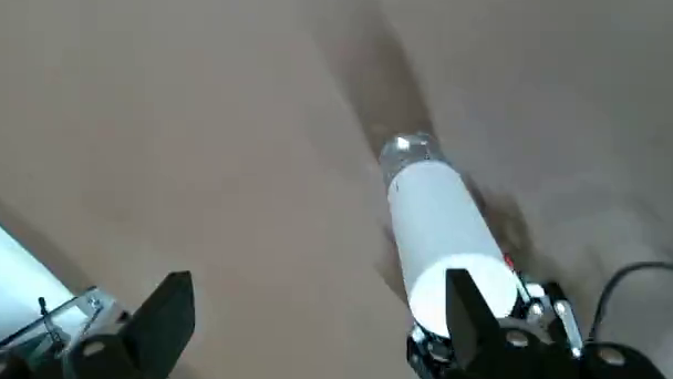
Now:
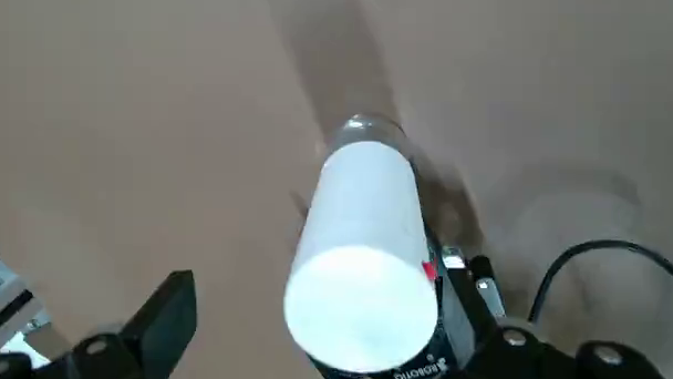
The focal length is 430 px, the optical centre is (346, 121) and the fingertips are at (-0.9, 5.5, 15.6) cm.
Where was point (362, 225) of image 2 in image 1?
[454, 236]
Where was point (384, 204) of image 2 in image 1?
[462, 217]
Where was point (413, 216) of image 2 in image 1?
[483, 227]
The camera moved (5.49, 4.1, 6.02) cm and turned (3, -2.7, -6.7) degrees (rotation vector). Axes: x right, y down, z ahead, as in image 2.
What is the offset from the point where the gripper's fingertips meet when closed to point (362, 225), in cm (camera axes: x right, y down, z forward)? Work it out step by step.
Same point in image 1: (454, 236)
Lens distortion: small
Corrected for the turn = (454, 236) rotated by (-3, 2.7, 6.7) degrees = (462, 276)
Parallax in x = 462 - 362 = 100 px
Pixels from centre = 462 - 346 = 116 px
Depth = (focal length · move right - pixels from centre · move ahead) / parallax = (430 · 5.49 - 116 · 6.02) / 100 = (2360.7 - 698.32) / 100 = 1662.38 / 100 = 16.6 cm
Right of the camera = (x - centre x) · depth / focal length = (362 - 346) · 16.6 / 430 = 0.6 cm
Down from the camera = (y - centre y) · depth / focal length = (225 - 121) · 16.6 / 430 = 4.0 cm
From the fingertips = (right, down, depth) - fingertips = (0.6, 4.0, 16.6) - (-0.9, 5.5, 15.6) = (1.5, -1.5, 1.0) cm
Is that point where the fingertips would close? maybe
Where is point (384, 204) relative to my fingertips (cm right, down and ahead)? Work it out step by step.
Same point in image 1: (462, 217)
Lens distortion: small
Corrected for the turn = (462, 217) rotated by (-3, 2.7, 6.7) degrees = (472, 257)
Parallax in x = 472 - 384 = 88 px
Pixels from centre = 472 - 346 = 126 px
Depth = (focal length · move right - pixels from centre · move ahead) / parallax = (430 · 5.49 - 126 · 6.02) / 88 = (2360.7 - 758.52) / 88 = 1602.18 / 88 = 18.2 cm
Right of the camera = (x - centre x) · depth / focal length = (384 - 346) · 18.2 / 430 = 1.6 cm
Down from the camera = (y - centre y) · depth / focal length = (204 - 121) · 18.2 / 430 = 3.5 cm
From the fingertips = (right, down, depth) - fingertips = (1.6, 3.5, 18.2) - (-0.9, 5.5, 15.6) = (2.5, -2.0, 2.6) cm
Is that point where the fingertips would close? no
